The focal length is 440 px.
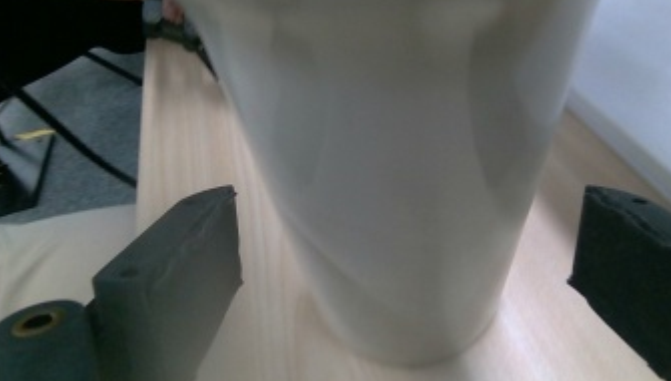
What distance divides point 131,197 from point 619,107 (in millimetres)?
1242

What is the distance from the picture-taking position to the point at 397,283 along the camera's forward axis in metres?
0.12

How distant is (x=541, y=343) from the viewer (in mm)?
156

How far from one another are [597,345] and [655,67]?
0.550 ft

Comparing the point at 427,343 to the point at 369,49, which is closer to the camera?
the point at 369,49

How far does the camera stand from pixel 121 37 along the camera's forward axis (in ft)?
4.40

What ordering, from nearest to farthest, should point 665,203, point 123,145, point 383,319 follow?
point 383,319 → point 665,203 → point 123,145

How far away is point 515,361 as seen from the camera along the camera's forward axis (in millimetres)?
154

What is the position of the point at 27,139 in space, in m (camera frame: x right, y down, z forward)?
(-0.981, -0.164, 1.452)

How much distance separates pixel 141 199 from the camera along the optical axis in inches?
9.49

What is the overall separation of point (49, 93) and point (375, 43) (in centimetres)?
189.9

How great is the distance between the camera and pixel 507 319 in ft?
0.54

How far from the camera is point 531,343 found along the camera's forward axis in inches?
6.18

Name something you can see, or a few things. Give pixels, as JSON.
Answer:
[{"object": "cup", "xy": [385, 143]}]

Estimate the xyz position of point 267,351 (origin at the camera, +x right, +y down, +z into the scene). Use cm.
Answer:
(-2.6, 6.3, 17.2)

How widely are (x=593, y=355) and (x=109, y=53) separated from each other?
1860mm

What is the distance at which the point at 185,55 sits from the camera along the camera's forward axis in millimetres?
339

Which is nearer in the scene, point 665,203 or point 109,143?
point 665,203
